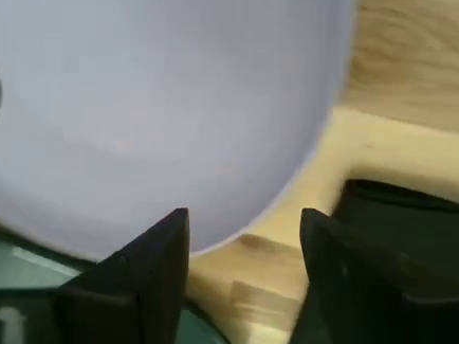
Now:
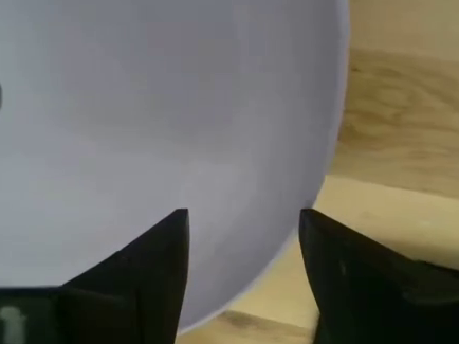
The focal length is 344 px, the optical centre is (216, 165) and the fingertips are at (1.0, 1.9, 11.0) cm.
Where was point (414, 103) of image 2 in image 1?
[415, 42]
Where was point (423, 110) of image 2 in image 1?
[424, 49]
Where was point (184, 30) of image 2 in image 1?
out of view
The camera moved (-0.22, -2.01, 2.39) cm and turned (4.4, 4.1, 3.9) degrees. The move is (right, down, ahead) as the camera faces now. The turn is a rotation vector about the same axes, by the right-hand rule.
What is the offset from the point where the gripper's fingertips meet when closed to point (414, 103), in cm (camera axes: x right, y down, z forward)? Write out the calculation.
In image 1: (415, 42)
Lens distortion: small
Without the rotation = (415, 42) rotated by (-4.4, -4.1, -3.9) degrees = (372, 63)
Disparity in x = 372 - 414 = -42 px
Pixels from centre = 372 - 216 = 156 px
Depth = (focal length * move right - pixels from centre * move ahead) / disparity = (344 * (-0.22) - 156 * 2.39) / (-42) = (-75.68 - 372.84) / (-42) = -448.52 / (-42) = 10.7 cm
Right of the camera = (x - centre x) * depth / focal length = (414 - 216) * 10.7 / 344 = 6.2 cm
Down from the camera = (y - centre y) * depth / focal length = (103 - 165) * 10.7 / 344 = -1.9 cm
From the fingertips = (right, down, depth) - fingertips = (6.2, -1.9, 10.7) - (1.0, 1.9, 11.0) = (5.2, -3.8, -0.3) cm
Between the fingers? no
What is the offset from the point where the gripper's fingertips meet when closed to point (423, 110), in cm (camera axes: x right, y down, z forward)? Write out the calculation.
In image 1: (424, 49)
Lens distortion: small
Without the rotation = (424, 49) rotated by (-4.4, -4.1, -3.9) degrees = (381, 69)
Disparity in x = 381 - 423 = -42 px
Pixels from centre = 381 - 216 = 165 px
Depth = (focal length * move right - pixels from centre * move ahead) / disparity = (344 * (-0.22) - 165 * 2.39) / (-42) = (-75.68 - 394.35) / (-42) = -470.03 / (-42) = 11.2 cm
Right of the camera = (x - centre x) * depth / focal length = (423 - 216) * 11.2 / 344 = 6.7 cm
Down from the camera = (y - centre y) * depth / focal length = (110 - 165) * 11.2 / 344 = -1.8 cm
From the fingertips = (right, down, depth) - fingertips = (6.7, -1.8, 11.2) - (1.0, 1.9, 11.0) = (5.7, -3.7, 0.2) cm
Between the fingers? no
